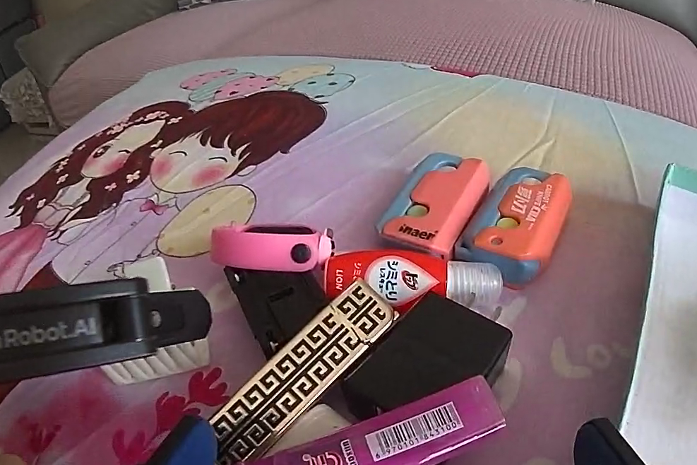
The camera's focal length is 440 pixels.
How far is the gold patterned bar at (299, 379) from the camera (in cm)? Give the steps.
Real size ≈ 2.1 cm
Edge pixels: (274, 354), (319, 399)
Apparent size = √((319 − 274)² + (399 − 354)²) = 64 px
Distance = focal length × real size ÷ apparent size = 440 × 2.1 ÷ 64 = 14.4 cm
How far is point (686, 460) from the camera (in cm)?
12.4
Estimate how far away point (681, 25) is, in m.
0.599
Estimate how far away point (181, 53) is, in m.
0.647
